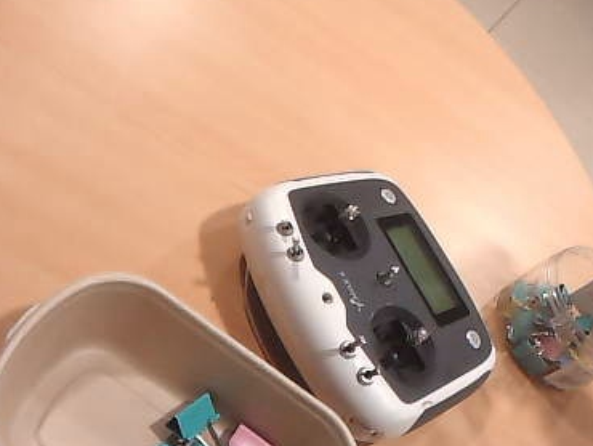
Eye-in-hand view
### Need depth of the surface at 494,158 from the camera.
Approximately 68.5 cm.

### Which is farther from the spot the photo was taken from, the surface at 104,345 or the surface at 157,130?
The surface at 157,130.

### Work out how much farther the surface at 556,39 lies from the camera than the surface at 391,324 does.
Approximately 209.0 cm.

